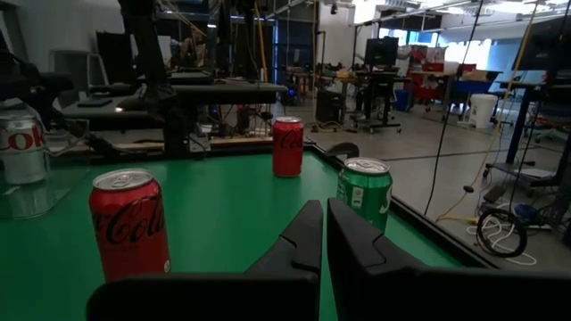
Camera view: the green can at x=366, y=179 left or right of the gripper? Right.
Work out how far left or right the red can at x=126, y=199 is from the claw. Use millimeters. Left: 155 millimeters.
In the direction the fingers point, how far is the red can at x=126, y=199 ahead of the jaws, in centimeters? Around 13.5 centimeters.
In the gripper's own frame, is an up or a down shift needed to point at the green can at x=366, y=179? Down.
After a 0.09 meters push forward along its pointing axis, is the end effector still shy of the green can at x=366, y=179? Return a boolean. True
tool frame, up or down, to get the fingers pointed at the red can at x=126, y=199 Down.
